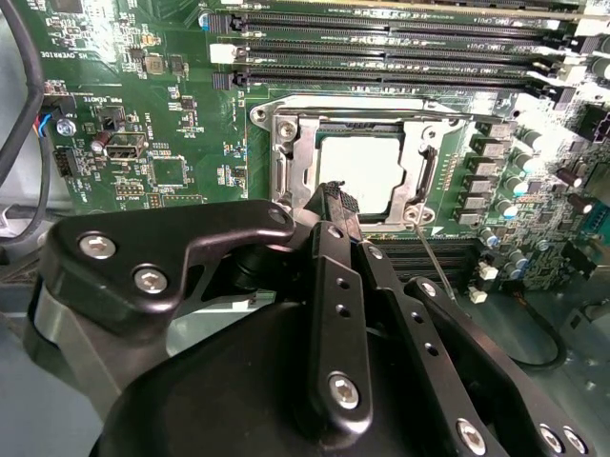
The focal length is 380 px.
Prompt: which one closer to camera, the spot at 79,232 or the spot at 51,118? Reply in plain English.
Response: The spot at 79,232 sits closer.

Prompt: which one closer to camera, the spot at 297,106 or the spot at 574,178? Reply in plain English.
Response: The spot at 297,106 sits closer.

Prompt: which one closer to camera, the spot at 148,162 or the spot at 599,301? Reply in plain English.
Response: The spot at 148,162 sits closer.

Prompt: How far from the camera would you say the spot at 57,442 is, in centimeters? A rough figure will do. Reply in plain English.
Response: 17 centimetres.

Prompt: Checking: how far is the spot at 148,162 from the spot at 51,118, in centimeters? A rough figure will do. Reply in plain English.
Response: It's about 4 centimetres.

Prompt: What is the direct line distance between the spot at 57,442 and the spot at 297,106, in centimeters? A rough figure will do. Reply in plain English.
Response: I'd say 19 centimetres.

